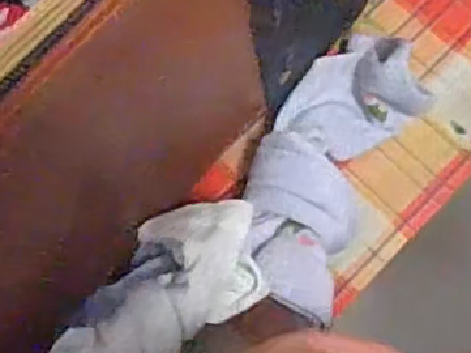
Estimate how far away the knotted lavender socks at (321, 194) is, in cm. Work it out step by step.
Opposite edges: (398, 38), (276, 301)
Real size ≈ 15.2 cm
Apparent size = √((398 − 276)² + (301 − 38)²) = 290 px
Focal length ≈ 780 px
Distance = focal length × real size / apparent size = 780 × 15.2 / 290 = 40.9 cm
